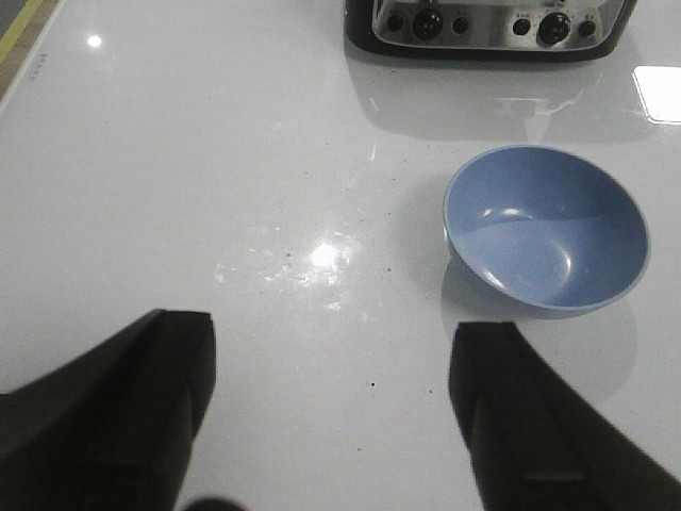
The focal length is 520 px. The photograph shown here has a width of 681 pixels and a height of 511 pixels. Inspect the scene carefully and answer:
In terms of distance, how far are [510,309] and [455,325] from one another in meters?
0.042

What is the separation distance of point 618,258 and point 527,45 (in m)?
0.234

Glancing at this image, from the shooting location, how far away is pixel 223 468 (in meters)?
0.319

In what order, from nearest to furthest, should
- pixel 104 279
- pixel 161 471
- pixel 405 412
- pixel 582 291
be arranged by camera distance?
pixel 161 471, pixel 405 412, pixel 582 291, pixel 104 279

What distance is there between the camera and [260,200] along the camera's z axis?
430 mm

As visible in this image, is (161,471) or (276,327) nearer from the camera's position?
(161,471)

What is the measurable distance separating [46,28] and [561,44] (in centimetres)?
52.5

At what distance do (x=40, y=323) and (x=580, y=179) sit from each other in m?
0.403

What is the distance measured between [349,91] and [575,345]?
300mm

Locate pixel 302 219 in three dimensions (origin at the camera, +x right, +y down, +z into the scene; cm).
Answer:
(-3.1, -1.0, 42.0)

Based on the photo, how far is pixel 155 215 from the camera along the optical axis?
1.384ft

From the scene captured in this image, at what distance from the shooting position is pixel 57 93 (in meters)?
0.501

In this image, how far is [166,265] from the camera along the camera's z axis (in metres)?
0.396

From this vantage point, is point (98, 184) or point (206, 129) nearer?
point (98, 184)

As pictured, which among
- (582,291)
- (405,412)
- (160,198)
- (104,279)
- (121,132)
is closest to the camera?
(405,412)

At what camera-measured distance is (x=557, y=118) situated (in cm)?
48.5

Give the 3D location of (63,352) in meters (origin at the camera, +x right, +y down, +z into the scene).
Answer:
(-0.189, 0.082, 0.358)

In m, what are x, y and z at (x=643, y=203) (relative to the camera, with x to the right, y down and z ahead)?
(0.248, -0.023, 0.432)

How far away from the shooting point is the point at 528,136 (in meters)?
0.473

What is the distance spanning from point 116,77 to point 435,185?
0.328 m

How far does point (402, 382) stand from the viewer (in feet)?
1.141

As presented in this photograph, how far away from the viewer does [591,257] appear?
382mm

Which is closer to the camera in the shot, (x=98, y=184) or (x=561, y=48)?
(x=98, y=184)
